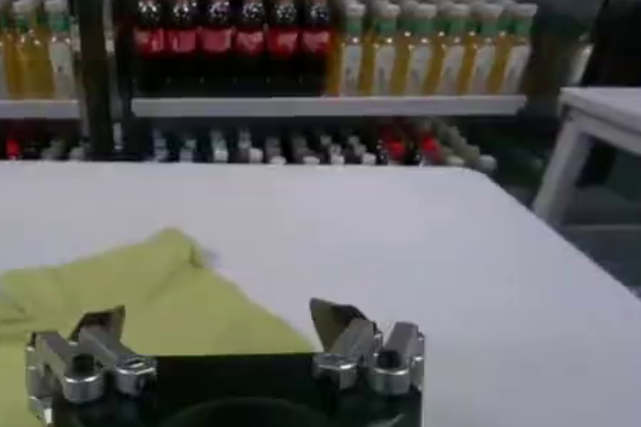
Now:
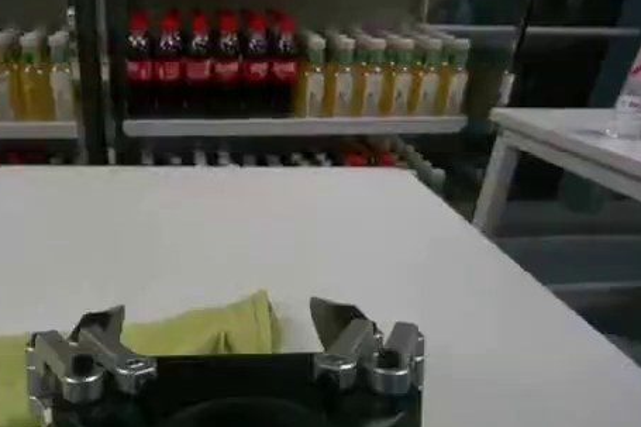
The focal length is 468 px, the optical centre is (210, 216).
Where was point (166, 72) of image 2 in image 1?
[181, 43]
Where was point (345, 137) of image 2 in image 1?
[383, 118]
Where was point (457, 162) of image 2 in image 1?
[509, 149]
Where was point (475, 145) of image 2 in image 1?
[533, 127]
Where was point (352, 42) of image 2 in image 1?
[396, 9]
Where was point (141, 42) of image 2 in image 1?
[152, 9]
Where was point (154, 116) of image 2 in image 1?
[166, 94]
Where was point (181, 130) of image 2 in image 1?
[196, 110]
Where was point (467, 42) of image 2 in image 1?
[532, 9]
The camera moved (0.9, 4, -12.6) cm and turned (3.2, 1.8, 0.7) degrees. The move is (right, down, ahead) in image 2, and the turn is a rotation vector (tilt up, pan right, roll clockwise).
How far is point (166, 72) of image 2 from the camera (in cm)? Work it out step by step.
Same point in image 1: (181, 43)
Lens distortion: small
Without the rotation = (181, 43) rotated by (-3.2, -1.8, -0.7) degrees = (165, 72)
Shift in x = 165 - 166 = -1 px, too small to triangulate
Depth by eye ≈ 112.3 cm
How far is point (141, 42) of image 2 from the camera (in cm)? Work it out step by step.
Same point in image 1: (152, 9)
Lens distortion: small
Without the rotation = (152, 9) rotated by (-3.2, -1.8, -0.7) degrees = (136, 39)
Shift in x = 136 - 141 = -5 px, too small to triangulate
Depth by eye ≈ 109.6 cm
